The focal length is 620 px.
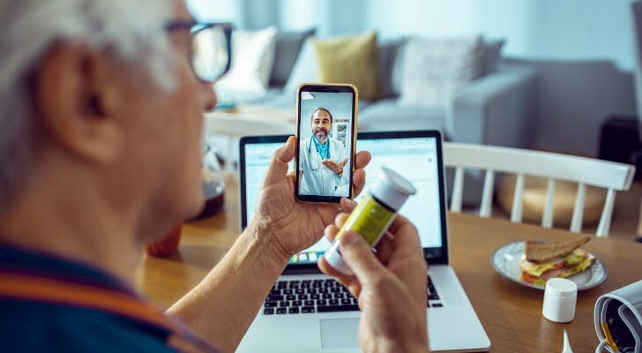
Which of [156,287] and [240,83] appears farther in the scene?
[240,83]

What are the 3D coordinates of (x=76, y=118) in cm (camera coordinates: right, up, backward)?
(-17, 4, -43)

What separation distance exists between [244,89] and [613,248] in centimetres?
313

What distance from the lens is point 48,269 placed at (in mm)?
437

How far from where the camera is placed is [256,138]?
119 cm

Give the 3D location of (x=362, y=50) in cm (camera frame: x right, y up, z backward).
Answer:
(25, 74, -365)

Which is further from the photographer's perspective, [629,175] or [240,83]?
[240,83]

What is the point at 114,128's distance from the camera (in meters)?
0.46

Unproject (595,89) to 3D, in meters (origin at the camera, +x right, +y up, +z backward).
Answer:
(1.63, 0.52, -3.68)

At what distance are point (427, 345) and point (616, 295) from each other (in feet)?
1.13

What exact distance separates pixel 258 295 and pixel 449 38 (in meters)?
2.85

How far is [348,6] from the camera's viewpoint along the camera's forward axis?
13.8 ft

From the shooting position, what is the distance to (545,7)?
3.66 meters

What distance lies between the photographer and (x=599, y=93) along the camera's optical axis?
367 centimetres

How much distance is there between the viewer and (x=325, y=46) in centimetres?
374

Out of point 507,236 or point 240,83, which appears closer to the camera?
point 507,236

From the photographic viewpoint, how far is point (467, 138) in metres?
2.91

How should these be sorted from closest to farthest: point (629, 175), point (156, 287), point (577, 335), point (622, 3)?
point (577, 335) → point (156, 287) → point (629, 175) → point (622, 3)

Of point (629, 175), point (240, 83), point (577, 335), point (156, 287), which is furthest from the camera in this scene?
point (240, 83)

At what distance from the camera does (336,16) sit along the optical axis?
427 cm

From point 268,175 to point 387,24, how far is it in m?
3.35

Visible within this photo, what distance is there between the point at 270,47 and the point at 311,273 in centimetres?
316

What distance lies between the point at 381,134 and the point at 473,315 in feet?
1.25
